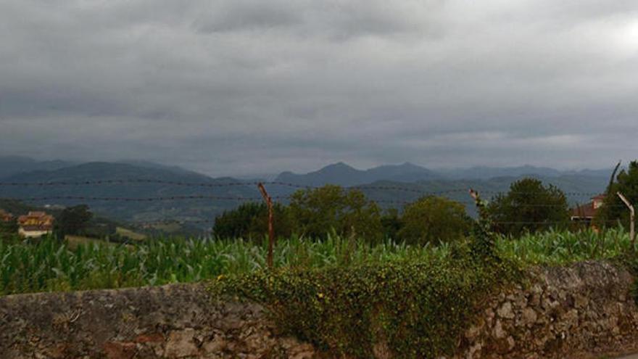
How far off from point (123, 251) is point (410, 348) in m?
3.53

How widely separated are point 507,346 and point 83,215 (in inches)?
231

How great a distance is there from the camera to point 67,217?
24.7ft

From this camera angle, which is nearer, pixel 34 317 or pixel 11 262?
pixel 34 317

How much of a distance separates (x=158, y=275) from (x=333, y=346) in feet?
6.91

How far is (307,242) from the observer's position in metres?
8.71

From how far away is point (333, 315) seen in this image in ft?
21.9

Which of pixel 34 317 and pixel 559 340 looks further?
pixel 559 340

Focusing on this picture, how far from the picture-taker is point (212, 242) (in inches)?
309

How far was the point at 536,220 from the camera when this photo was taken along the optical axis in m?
41.8

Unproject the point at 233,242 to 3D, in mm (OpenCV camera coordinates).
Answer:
(-1218, 902, 8711)

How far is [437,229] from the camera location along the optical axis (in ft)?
196

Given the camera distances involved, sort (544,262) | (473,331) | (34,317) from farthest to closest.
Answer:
(544,262)
(473,331)
(34,317)

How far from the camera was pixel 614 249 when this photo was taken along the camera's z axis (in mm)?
11070

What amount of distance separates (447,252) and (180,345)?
454 centimetres

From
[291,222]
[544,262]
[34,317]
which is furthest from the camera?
[291,222]

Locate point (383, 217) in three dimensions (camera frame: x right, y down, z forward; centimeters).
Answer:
(684, 402, 6494)

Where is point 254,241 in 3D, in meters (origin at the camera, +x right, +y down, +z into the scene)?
(-0.96, 0.93, 9.05)

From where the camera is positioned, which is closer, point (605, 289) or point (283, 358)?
point (283, 358)

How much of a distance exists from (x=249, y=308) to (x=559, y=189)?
137 feet

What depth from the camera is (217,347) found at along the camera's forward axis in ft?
19.7

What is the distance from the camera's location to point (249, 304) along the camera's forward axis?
6.26 meters

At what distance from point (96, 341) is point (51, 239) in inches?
79.7
